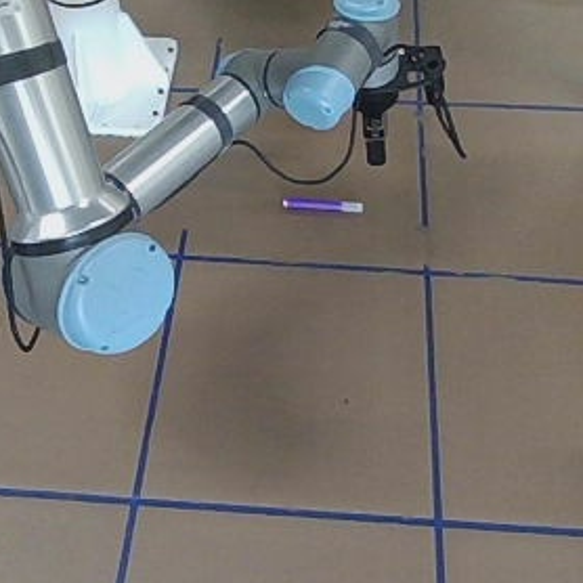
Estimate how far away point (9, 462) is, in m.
1.057
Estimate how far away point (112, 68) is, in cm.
139.8
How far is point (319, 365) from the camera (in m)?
1.141
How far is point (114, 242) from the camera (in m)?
0.679
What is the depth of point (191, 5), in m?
1.633
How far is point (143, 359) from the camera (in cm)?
115.0
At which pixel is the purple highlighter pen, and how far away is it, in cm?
(290, 202), 131.5 cm
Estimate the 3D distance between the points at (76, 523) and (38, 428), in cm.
15.3
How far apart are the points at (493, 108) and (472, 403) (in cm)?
62.8
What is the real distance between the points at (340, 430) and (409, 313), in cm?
22.8
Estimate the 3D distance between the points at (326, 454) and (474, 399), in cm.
23.2
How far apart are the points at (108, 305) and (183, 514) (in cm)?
43.2
